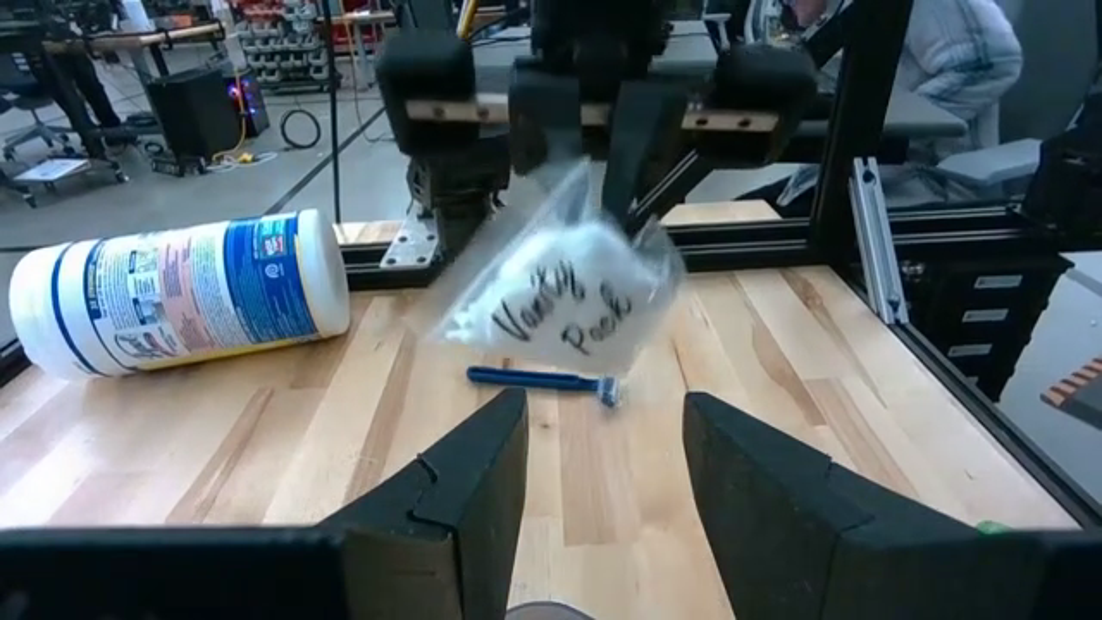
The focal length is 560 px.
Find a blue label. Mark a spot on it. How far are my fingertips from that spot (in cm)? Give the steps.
Where the fingertips would meet: pixel (607, 412), depth ~ 11.0 cm
Blue label: pixel (262, 257), depth ~ 41.4 cm
Forward = object depth - fingertip depth = 41.4 - 11.0 = 30.4 cm
Right of the fingertips ~ -22.9 cm
Down from the fingertips ~ -6.2 cm
Distance = sqrt(forward**2 + right**2 + down**2) = sqrt(30.4**2 + (-22.9)**2 + (-6.2)**2) = 38.6 cm
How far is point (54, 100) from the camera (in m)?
3.440
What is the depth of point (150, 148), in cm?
375.5
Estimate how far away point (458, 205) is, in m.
0.537
